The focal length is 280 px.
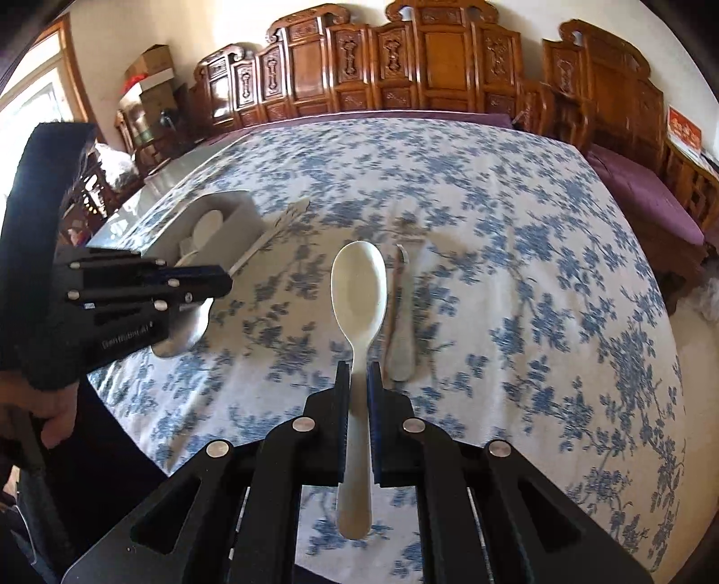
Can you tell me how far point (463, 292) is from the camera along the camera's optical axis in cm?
23.3

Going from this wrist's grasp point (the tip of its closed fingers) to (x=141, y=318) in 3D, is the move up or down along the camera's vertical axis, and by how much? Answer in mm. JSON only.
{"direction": "up", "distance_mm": 30}

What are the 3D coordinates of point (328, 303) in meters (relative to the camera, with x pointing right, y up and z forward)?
(-0.026, 0.000, 0.248)

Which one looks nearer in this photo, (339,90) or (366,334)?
(366,334)

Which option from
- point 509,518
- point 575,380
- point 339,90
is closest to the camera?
point 509,518

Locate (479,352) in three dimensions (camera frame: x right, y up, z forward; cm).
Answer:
(9.3, -3.8, 19.6)

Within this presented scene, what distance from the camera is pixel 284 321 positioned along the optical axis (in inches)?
9.55

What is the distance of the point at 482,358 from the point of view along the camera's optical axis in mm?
192

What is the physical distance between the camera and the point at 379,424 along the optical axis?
0.083 metres

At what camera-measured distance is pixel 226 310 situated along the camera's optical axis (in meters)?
0.264

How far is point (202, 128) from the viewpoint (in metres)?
1.498

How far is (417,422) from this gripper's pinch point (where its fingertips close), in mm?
52

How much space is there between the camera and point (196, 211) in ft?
1.127

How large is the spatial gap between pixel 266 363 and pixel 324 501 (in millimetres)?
121

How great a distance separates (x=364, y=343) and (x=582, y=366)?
18.5cm

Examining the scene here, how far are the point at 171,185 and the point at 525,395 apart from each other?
35.15 inches

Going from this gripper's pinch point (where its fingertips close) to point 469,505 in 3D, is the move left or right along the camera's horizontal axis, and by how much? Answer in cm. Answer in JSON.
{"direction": "right", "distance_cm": 2.4}

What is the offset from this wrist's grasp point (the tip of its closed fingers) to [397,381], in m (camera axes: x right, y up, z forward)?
(0.027, -0.020, 0.064)

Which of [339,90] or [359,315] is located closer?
[359,315]

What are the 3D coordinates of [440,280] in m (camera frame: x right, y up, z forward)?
(0.075, 0.021, 0.245)

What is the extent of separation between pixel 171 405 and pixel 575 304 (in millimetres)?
391

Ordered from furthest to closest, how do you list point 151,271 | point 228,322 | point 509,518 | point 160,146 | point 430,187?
point 160,146
point 430,187
point 228,322
point 151,271
point 509,518

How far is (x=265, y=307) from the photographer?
25.7 cm

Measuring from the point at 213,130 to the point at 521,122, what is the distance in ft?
6.162

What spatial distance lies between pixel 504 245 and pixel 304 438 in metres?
0.274

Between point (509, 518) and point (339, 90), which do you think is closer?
point (509, 518)

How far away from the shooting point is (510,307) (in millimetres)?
215
